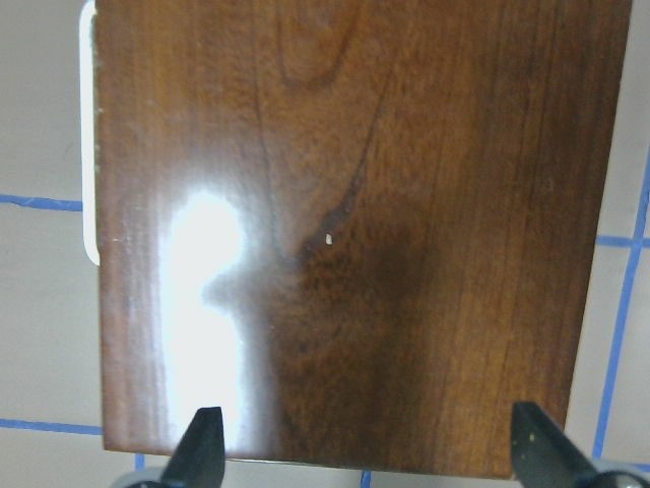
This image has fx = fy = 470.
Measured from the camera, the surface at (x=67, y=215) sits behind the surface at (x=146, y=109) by 22.5 centimetres.
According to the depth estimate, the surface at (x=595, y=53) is 22.8 centimetres from the camera.
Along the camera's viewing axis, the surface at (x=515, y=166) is 23.7 centimetres out.
